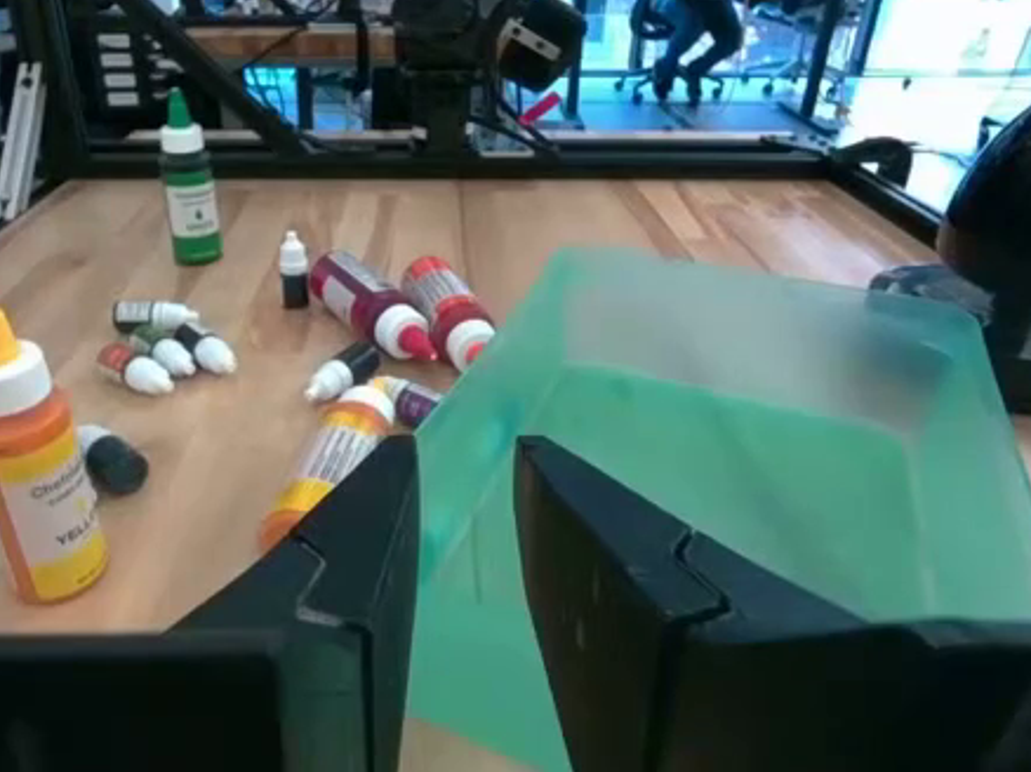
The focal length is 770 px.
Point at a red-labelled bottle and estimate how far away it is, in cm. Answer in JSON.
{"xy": [356, 293], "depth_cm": 44.0}
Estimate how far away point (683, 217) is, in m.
0.631
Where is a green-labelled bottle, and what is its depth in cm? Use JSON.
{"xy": [184, 158], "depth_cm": 51.7}
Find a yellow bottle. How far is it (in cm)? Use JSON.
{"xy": [17, 413], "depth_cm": 24.2}
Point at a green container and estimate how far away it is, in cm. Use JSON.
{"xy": [785, 401], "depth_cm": 38.3}
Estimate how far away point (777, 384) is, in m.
0.381
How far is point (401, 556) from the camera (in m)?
0.076
